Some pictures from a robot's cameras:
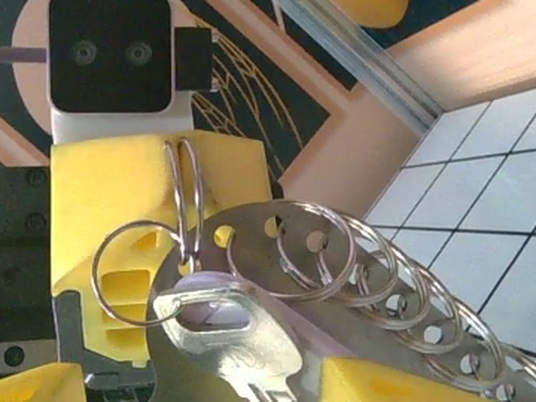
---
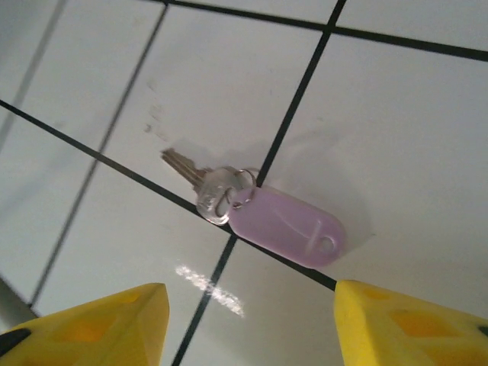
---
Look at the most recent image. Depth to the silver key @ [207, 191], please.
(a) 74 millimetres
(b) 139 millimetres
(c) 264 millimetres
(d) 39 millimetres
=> b
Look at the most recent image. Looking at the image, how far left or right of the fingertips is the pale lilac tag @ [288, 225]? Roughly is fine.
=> Right 16 millimetres
